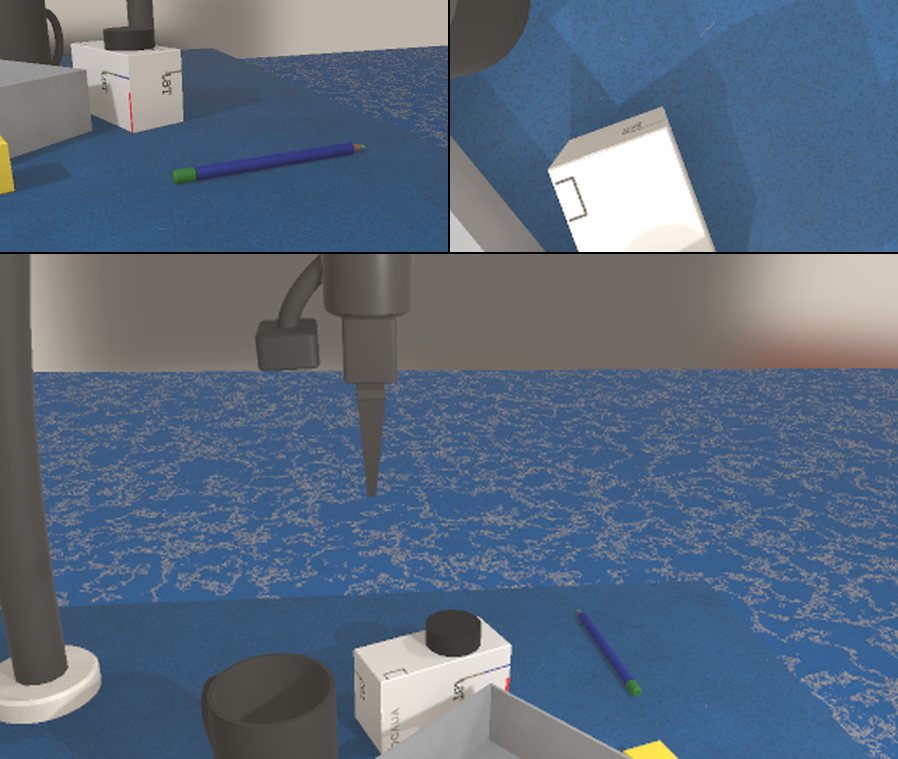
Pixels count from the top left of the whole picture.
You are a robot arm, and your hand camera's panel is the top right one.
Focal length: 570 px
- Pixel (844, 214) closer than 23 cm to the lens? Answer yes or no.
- no
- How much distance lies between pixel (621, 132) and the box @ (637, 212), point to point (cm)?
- Around 4.1 cm, point to point.
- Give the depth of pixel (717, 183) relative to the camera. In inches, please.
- Somewhere near 12.1 in.
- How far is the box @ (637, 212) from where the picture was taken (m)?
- I'd estimate 0.239 m.
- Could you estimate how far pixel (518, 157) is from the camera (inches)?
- Approximately 11.8 in.
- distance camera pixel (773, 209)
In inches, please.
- The camera is 12.3 in from pixel (773, 209).
